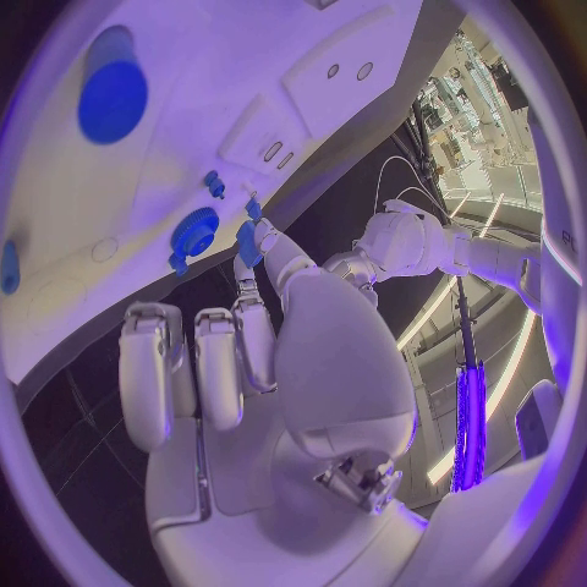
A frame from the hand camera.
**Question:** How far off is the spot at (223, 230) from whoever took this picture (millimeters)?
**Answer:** 252 mm

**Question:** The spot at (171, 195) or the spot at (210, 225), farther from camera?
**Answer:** the spot at (210, 225)

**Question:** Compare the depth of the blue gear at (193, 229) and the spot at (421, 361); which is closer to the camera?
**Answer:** the blue gear at (193, 229)

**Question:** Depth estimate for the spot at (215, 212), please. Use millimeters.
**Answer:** 177 mm

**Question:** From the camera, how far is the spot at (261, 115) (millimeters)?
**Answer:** 99 mm

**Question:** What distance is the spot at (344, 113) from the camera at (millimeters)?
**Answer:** 161 mm

